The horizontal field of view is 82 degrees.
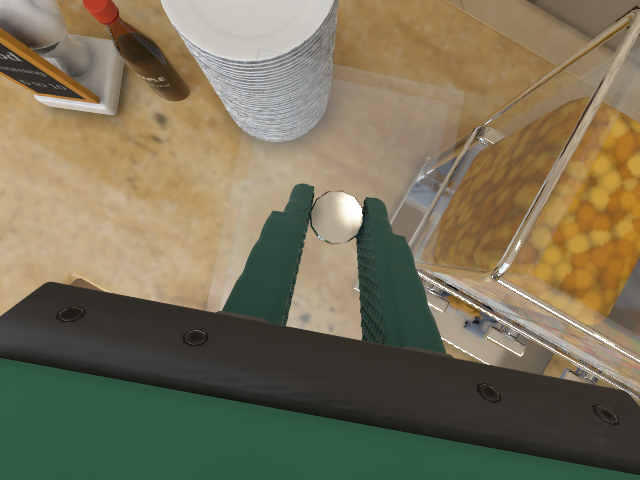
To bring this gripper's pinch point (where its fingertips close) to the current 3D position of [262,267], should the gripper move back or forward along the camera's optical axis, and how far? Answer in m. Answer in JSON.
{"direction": "back", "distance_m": 0.089}

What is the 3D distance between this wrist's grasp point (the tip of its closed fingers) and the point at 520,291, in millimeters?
139

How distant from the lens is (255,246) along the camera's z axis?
129mm

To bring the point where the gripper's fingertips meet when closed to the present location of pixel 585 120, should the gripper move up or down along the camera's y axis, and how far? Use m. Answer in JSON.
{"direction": "up", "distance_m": 0.064}

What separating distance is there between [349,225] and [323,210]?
0.050ft

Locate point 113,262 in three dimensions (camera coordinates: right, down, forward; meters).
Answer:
(-0.410, 0.045, 0.733)

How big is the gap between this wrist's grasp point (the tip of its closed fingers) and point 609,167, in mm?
251

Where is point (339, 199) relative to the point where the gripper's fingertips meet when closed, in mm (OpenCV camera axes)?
(1, -4, -21)

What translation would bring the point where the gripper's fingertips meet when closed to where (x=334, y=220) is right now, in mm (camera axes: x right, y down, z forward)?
(-2, 7, -22)

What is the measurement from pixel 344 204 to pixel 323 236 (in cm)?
1.9

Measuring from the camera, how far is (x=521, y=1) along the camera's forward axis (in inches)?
64.93

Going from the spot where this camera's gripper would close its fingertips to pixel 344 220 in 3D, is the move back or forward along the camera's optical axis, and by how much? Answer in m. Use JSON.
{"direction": "back", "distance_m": 0.022}

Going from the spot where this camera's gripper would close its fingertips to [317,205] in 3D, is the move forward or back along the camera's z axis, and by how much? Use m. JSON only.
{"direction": "back", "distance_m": 0.022}

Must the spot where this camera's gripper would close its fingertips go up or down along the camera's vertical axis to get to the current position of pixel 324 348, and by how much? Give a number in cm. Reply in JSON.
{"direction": "down", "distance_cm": 3.8}

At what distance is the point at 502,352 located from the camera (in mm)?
739

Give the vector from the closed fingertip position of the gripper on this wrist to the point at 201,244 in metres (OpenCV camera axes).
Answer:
(-0.246, 0.025, 0.531)

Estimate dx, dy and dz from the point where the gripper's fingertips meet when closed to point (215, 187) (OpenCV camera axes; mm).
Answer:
(-219, -89, 534)

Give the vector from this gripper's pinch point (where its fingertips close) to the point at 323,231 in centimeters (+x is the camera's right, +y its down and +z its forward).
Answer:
(-0.7, 1.2, -2.2)

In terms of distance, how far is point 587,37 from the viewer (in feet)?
5.428

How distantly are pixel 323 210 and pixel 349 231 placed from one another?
0.66 inches
